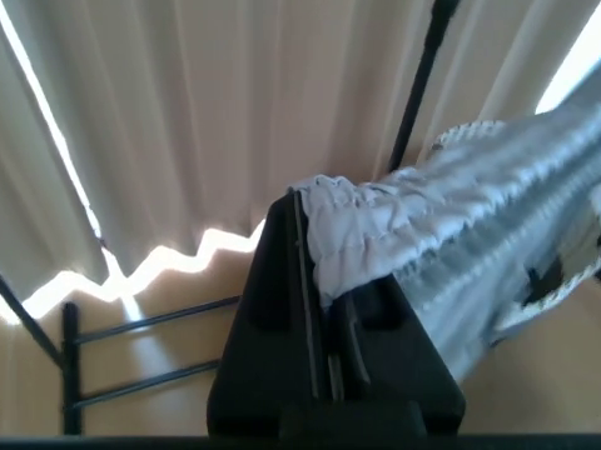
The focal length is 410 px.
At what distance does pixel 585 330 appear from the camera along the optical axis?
1216 millimetres

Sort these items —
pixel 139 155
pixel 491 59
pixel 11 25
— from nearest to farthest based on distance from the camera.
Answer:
pixel 11 25 < pixel 139 155 < pixel 491 59

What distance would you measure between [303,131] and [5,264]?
0.842 meters

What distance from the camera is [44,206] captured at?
3.139 ft

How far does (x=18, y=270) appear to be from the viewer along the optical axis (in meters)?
1.023

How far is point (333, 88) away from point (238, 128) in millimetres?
254

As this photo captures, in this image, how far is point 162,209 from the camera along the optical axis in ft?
3.644

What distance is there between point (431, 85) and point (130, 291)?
1.034 metres

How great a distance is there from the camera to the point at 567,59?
126.3 cm

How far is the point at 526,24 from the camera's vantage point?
1.112 m

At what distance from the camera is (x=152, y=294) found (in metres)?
1.164

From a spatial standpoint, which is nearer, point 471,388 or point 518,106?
point 471,388

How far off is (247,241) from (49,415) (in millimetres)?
695

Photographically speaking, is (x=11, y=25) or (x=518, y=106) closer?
(x=11, y=25)

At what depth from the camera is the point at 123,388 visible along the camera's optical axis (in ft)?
3.230

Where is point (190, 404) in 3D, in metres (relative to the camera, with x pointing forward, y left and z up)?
(0.981, 0.271, -0.443)

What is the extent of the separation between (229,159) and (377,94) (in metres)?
0.423

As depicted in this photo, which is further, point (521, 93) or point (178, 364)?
point (521, 93)

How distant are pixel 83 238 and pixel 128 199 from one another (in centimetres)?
16.6

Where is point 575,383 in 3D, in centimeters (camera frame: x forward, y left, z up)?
(110.7, -72.7, -42.1)

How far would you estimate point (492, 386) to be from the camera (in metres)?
1.079

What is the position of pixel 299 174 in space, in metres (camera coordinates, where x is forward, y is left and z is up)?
(1.183, 0.005, 0.147)

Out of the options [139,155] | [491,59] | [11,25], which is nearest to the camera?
[11,25]
